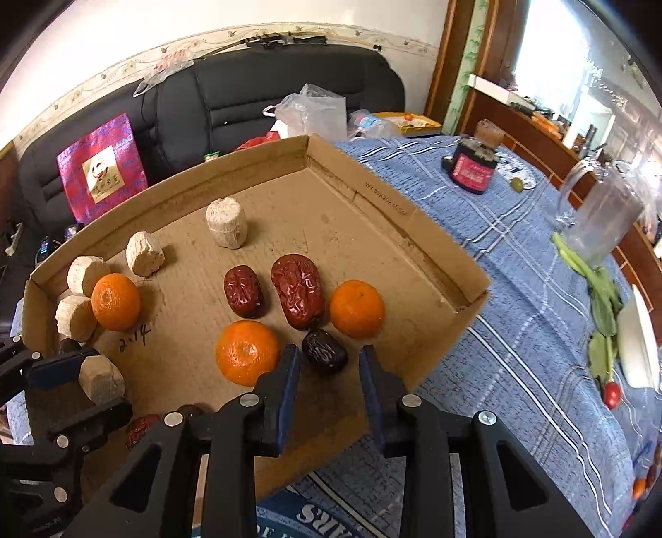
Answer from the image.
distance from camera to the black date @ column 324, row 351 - 12.7cm
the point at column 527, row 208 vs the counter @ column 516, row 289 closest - the counter @ column 516, row 289
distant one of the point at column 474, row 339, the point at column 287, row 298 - the point at column 474, row 339
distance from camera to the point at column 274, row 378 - 9.1cm
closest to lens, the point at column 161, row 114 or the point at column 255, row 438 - the point at column 255, row 438
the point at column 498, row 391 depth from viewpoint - 13.4cm
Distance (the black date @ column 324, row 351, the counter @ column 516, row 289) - 16.1cm
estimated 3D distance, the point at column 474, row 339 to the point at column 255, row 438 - 15.6cm
